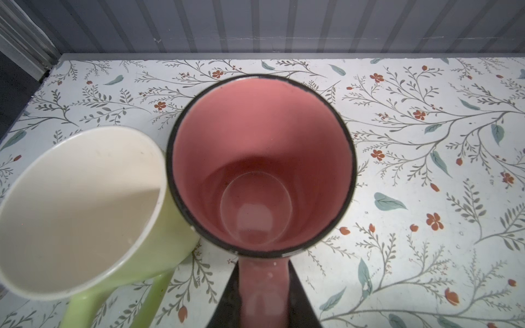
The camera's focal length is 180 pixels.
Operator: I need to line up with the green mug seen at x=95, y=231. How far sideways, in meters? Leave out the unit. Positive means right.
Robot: -0.118
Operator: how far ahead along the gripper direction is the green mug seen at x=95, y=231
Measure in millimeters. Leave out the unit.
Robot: 38
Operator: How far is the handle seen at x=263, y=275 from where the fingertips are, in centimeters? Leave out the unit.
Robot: 2.2
